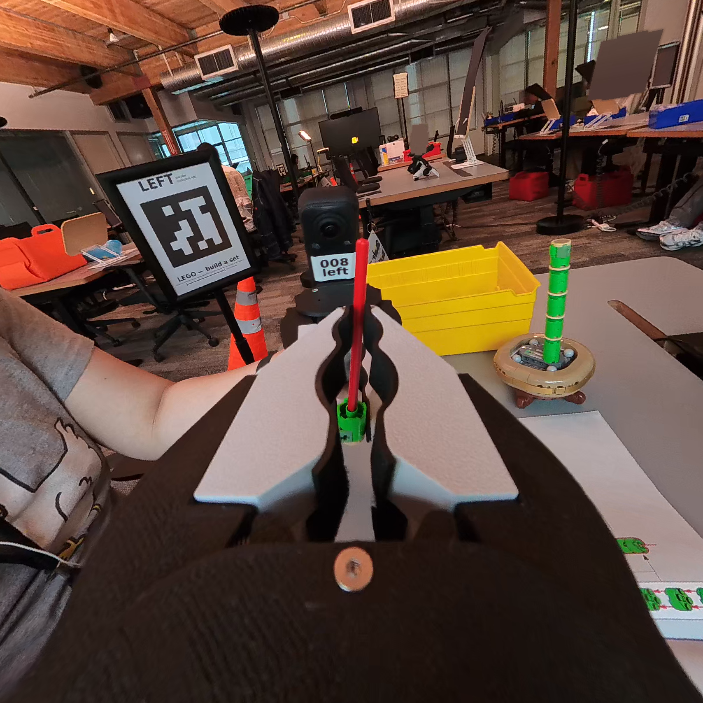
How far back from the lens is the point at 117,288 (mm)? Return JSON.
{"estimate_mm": 4293}

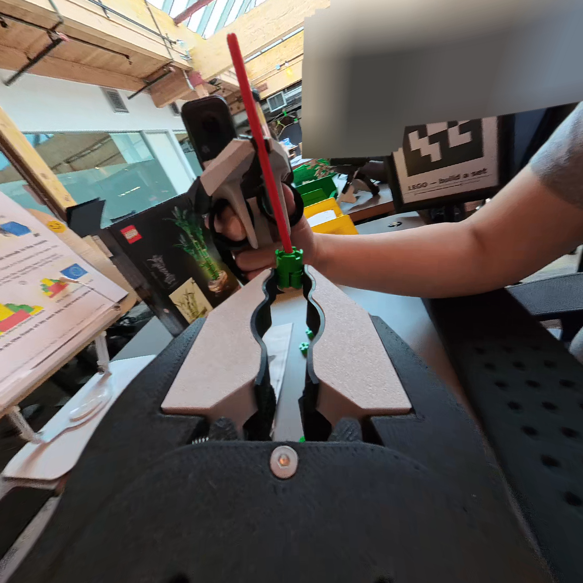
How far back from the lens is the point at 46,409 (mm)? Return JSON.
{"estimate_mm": 1822}

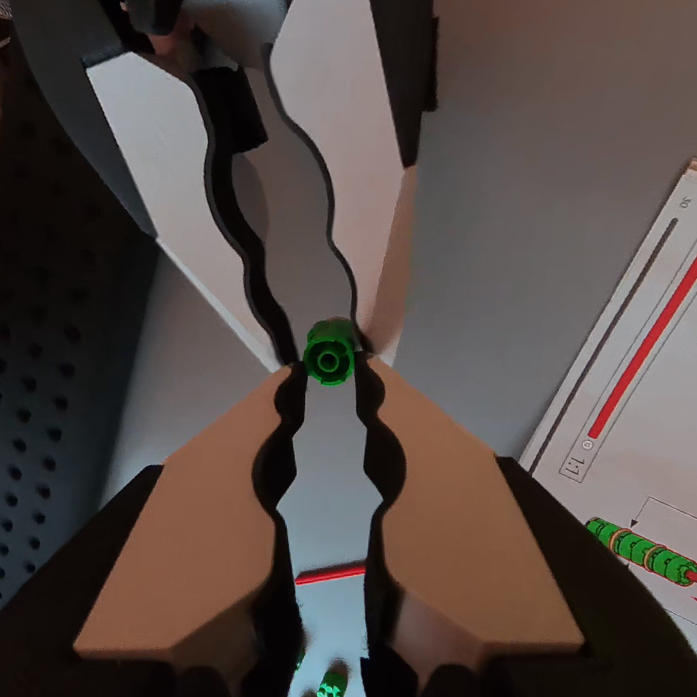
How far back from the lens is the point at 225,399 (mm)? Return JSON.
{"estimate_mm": 270}

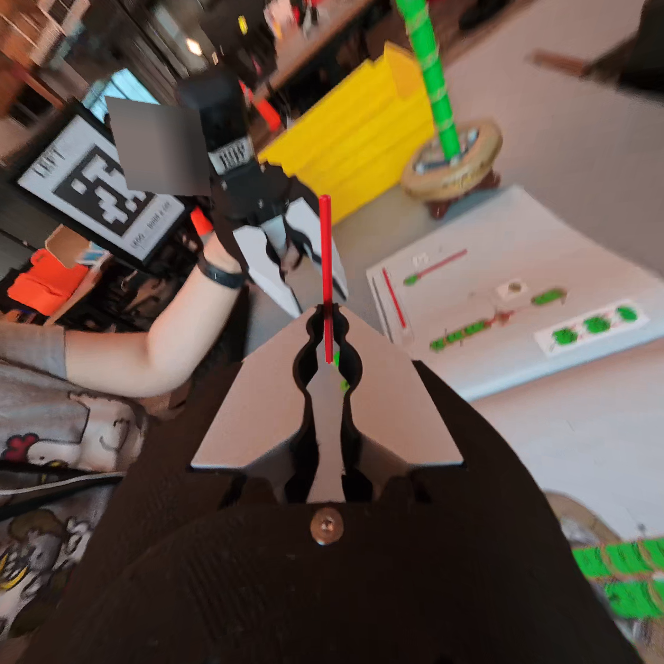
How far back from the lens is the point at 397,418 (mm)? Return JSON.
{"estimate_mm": 75}

